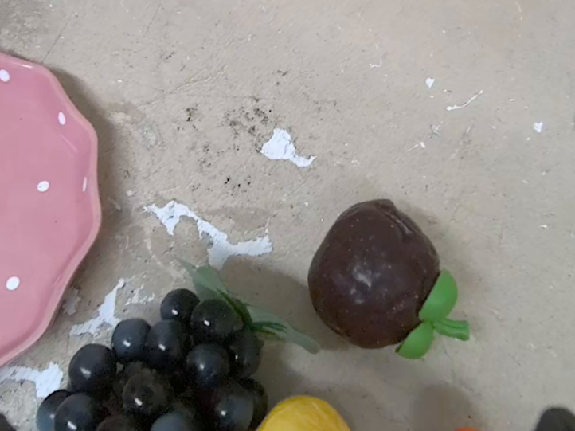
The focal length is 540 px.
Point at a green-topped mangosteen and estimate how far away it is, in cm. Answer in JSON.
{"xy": [381, 285], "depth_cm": 22.1}
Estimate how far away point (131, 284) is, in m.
0.267
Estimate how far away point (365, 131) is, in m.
0.327
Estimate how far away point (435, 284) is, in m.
0.227
